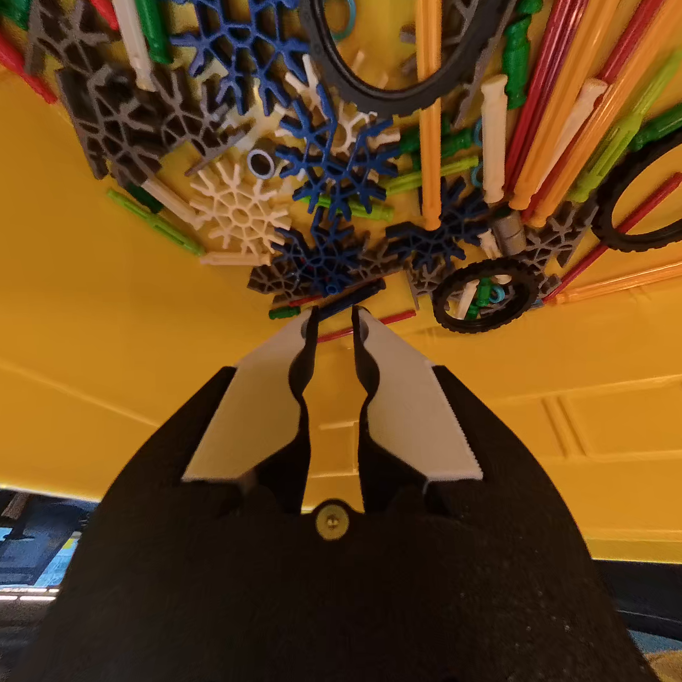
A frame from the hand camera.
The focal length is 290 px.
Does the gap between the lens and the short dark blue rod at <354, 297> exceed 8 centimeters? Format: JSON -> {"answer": true}
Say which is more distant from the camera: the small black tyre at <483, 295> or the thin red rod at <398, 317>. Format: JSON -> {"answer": "thin red rod"}
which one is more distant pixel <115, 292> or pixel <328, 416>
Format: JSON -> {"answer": "pixel <328, 416>"}
